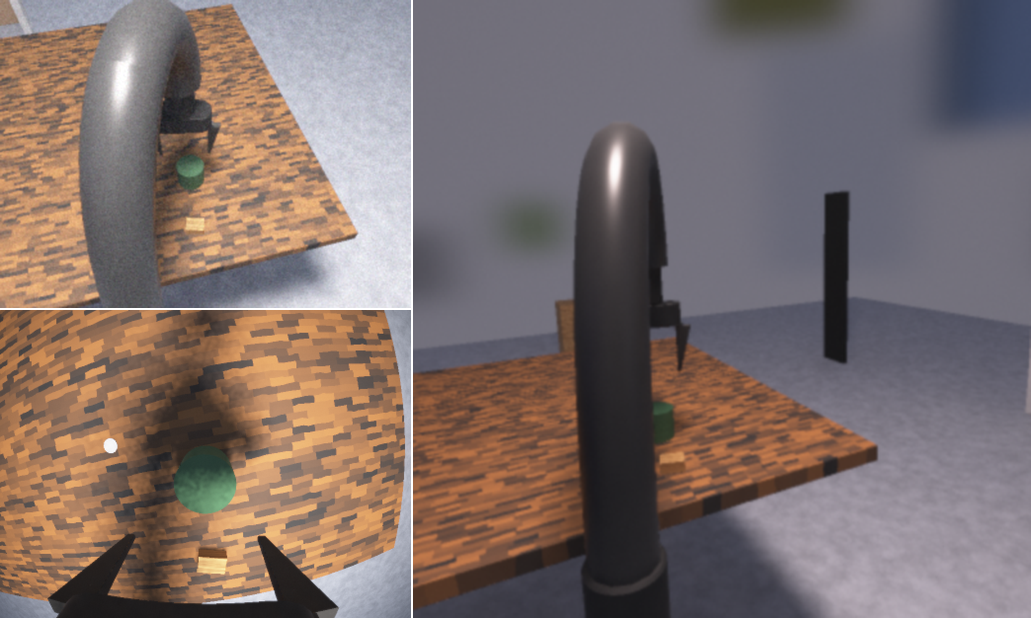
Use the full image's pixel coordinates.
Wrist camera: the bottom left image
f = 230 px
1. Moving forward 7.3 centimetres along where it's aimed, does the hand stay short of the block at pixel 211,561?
yes
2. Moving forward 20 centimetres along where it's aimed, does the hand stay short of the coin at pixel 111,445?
no
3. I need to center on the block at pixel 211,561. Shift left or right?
right
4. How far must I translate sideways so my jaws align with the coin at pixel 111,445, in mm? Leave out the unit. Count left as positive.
+111
